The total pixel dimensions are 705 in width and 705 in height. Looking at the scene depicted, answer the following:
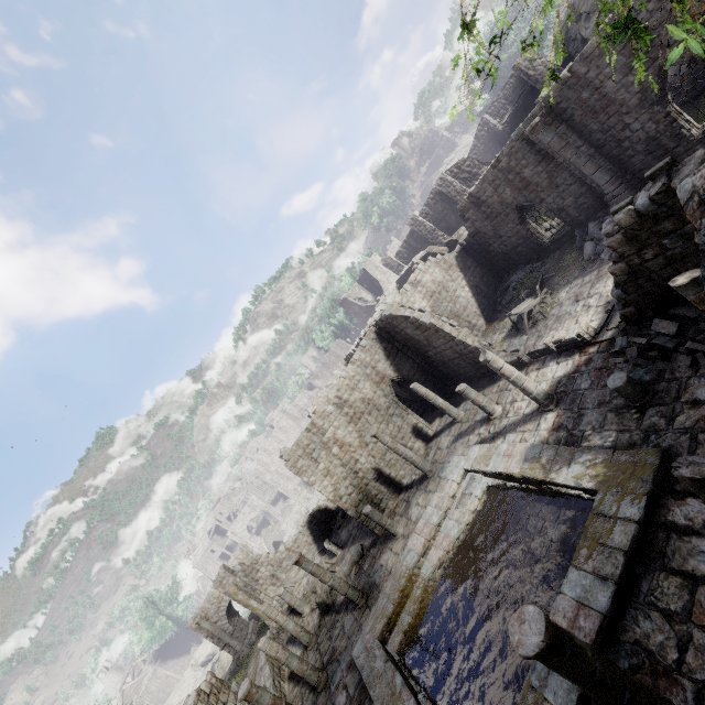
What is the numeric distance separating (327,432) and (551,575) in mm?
13337

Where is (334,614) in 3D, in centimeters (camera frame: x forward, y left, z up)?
(1889, 97, -1402)

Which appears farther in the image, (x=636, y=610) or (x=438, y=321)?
(x=438, y=321)

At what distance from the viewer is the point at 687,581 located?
6.75 m

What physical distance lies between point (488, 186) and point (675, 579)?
20.5 m

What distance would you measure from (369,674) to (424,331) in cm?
1514

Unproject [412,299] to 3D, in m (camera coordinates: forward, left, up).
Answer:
(24.47, -4.17, 3.71)

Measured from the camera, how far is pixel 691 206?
13.4 ft

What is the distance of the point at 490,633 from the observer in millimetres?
10156

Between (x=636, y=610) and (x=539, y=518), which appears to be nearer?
(x=636, y=610)

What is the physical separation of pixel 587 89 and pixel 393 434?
19.3 metres

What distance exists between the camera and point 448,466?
56.1ft

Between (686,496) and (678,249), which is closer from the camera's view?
(686,496)

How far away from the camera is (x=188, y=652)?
65.6 metres

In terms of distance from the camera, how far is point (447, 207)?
33.0 meters

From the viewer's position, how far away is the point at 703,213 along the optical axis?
3977 mm

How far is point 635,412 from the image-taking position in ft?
33.4

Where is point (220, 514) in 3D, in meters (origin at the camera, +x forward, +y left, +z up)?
(73.12, 27.31, -33.71)

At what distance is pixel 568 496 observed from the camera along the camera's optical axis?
10703mm

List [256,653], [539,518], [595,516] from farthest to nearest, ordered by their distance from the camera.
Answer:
[256,653], [539,518], [595,516]

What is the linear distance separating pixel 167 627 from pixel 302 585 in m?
55.6

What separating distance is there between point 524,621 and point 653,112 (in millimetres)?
19711

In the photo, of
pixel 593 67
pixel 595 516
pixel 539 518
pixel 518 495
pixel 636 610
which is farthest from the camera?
pixel 593 67
